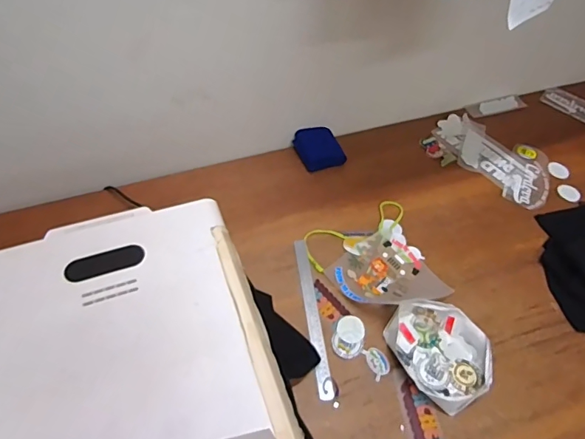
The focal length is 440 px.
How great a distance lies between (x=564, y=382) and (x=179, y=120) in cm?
96.3

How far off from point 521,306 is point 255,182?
65.2cm

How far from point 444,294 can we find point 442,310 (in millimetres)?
59

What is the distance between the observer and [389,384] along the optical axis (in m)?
0.821

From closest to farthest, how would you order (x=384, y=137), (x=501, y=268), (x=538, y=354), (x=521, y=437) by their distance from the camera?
(x=521, y=437), (x=538, y=354), (x=501, y=268), (x=384, y=137)

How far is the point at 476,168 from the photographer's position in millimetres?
1174

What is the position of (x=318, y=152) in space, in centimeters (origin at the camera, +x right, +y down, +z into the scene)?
(6.5, -16.7, 109.6)

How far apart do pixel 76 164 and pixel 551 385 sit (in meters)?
1.075

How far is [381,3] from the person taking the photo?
3.354ft

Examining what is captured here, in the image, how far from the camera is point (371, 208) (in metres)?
1.064

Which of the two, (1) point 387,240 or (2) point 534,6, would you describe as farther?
(1) point 387,240

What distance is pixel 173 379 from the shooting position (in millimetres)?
648

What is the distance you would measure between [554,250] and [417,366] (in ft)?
1.503

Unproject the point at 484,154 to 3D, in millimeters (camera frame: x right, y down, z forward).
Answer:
(525, -178, 1206)

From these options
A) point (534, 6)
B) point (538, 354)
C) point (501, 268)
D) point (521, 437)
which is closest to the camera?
point (534, 6)

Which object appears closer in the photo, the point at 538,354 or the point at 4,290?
the point at 4,290

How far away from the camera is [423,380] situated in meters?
0.819

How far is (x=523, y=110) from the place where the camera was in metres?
1.342

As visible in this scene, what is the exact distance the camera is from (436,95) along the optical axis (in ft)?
4.149

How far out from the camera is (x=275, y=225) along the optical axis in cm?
103.2

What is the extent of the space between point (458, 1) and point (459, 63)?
0.595 feet

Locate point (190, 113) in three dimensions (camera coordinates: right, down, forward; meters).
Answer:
(-0.240, -0.251, 1.038)

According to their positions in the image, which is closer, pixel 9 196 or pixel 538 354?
pixel 538 354
